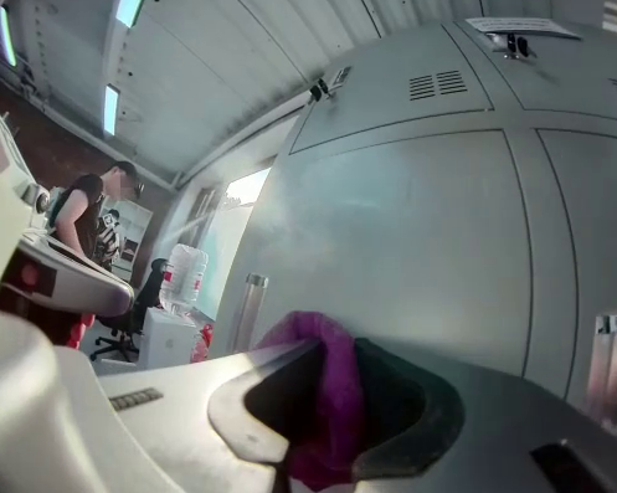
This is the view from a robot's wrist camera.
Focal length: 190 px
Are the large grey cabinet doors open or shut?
They are shut.
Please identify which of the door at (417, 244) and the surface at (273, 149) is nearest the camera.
The door at (417, 244), it seems.
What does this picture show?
A gripper holds a soft purple item in front of a large grey metal cabinet, with a person in dark clothes standing in the background of the room.
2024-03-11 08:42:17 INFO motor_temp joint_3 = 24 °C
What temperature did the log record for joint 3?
The log recorded 24 °C for joint 3.
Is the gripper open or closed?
Closed around something purple.
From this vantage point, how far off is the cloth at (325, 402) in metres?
Somewhere near 0.084m.
